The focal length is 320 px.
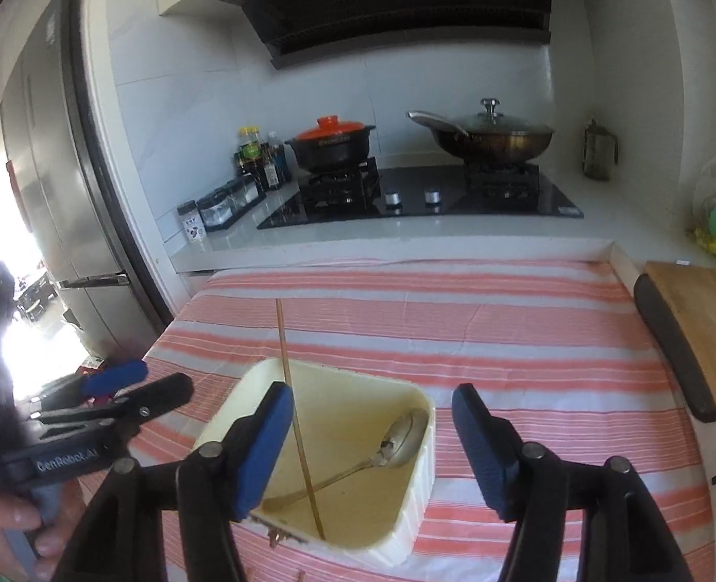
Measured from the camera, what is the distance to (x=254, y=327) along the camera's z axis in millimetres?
509

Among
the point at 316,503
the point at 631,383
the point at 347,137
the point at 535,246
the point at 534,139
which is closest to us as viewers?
the point at 316,503

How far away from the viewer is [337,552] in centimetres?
13.0

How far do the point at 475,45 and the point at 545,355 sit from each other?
96.2cm

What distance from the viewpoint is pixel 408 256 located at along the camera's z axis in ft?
1.908

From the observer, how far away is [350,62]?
0.862 m

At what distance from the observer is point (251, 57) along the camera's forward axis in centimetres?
89.7

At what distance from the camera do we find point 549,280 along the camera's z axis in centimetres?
46.6

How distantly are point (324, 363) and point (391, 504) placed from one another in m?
0.217

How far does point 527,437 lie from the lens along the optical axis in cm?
26.4

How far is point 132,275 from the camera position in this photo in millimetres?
725

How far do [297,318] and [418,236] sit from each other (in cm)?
25.5

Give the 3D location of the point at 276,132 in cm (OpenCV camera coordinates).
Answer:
(-31.0, -59.6, 105.6)

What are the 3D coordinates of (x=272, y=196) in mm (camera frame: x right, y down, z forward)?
(-288, -318, 1003)

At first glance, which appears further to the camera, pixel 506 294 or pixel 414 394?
pixel 506 294

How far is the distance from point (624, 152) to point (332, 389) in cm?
98.3

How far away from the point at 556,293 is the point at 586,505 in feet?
1.562

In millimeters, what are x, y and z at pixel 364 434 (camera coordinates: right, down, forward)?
(5, 122, 251)

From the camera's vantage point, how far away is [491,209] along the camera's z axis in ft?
1.977

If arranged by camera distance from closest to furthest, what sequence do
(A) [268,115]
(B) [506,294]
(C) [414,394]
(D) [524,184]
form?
(C) [414,394] → (B) [506,294] → (D) [524,184] → (A) [268,115]

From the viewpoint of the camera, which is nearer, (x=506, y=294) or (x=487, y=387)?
(x=487, y=387)

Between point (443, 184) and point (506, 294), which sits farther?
point (443, 184)

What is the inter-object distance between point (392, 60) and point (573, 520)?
3.829 feet
